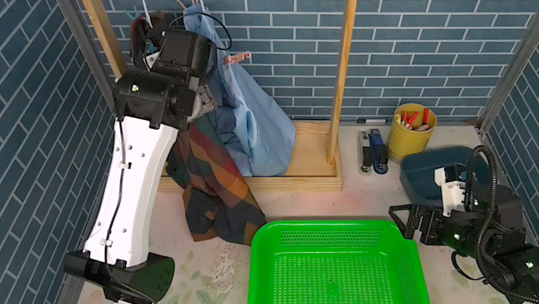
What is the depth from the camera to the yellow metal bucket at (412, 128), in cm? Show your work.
Physical span ≈ 16.2 cm
Edges: (407, 155), (417, 101)
Apparent span = √((417 − 407)² + (155 − 101)²) = 55 px
Focal length ≈ 380 px
Depth = focal length × physical span / apparent span = 380 × 16.2 / 55 = 111.9 cm
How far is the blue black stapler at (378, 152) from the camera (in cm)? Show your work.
Physical span ≈ 14.9 cm
Edges: (375, 128), (382, 175)
Apparent span = √((382 − 375)² + (175 − 128)²) = 48 px
Depth = focal length × physical span / apparent span = 380 × 14.9 / 48 = 118.0 cm
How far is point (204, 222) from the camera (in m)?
0.920
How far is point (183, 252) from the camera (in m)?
0.954
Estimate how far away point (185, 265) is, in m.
0.928
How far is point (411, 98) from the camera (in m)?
1.193
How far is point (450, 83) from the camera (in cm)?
115.1
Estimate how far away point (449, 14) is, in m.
0.983
